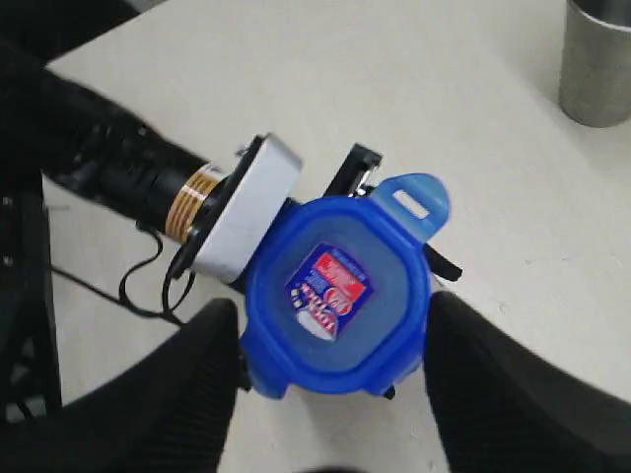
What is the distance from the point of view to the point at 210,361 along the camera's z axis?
0.302 feet

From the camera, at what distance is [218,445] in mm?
100

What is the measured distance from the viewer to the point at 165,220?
0.268 meters

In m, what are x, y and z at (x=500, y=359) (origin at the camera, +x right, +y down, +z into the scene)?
(0.032, 0.024, 0.084)

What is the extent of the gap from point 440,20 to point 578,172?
20.6cm

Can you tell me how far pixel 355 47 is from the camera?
50.3 centimetres

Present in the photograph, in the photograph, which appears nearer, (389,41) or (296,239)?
(296,239)

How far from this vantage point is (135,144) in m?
0.272

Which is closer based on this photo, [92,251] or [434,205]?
[434,205]

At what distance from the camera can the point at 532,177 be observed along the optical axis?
1.309 feet

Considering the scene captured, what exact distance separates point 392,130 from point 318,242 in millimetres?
248

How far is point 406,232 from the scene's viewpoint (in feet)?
0.706

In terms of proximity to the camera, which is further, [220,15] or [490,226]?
[220,15]

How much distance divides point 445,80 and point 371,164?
21.3 cm

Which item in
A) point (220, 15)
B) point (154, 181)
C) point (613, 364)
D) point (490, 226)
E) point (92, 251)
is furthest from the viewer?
point (220, 15)

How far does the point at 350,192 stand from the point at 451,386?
19.2 centimetres

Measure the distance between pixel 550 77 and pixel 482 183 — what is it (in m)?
0.117

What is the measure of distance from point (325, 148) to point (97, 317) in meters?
0.267

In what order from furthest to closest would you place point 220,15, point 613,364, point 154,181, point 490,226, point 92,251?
point 220,15 → point 92,251 → point 490,226 → point 613,364 → point 154,181

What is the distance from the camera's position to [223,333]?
10.0 centimetres

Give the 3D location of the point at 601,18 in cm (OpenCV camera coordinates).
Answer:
(20.5, -14.3, 35.0)

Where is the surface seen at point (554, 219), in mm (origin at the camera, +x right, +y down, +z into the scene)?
(187, 1, 382)

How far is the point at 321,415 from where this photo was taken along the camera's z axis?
371 millimetres
